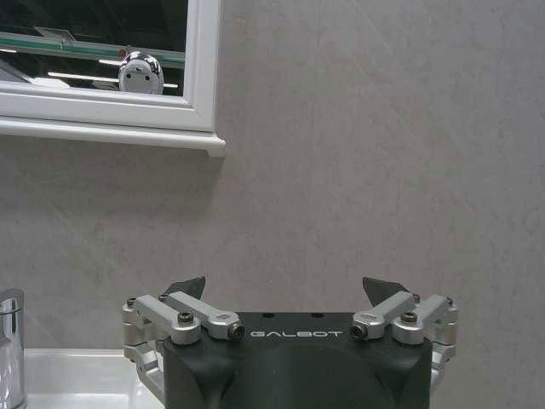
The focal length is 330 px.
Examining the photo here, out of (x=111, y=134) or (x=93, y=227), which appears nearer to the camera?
(x=111, y=134)

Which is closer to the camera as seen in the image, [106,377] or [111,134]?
[111,134]

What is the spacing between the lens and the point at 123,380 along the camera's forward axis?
0.597m

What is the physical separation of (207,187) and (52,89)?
27.6cm

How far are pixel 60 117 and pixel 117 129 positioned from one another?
0.081m

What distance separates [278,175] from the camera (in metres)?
0.632

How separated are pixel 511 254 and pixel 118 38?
2.804 ft

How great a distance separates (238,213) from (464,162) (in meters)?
0.467

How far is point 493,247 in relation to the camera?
688 millimetres

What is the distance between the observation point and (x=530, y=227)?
2.276ft

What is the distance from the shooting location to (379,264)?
66.7 centimetres

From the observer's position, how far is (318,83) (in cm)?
62.8

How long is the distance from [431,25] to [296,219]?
1.525 ft

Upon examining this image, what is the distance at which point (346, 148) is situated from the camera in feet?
2.112

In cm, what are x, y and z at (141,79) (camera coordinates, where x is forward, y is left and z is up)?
(53.6, 20.1, 20.5)

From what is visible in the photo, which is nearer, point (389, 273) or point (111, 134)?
point (111, 134)

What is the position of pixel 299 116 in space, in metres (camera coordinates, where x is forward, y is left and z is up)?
(0.628, -0.061, 0.171)

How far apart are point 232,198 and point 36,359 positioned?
1.462 feet

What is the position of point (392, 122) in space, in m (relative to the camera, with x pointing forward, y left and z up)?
(0.650, -0.245, 0.166)

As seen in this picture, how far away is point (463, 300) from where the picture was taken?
689 mm

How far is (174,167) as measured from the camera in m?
0.607
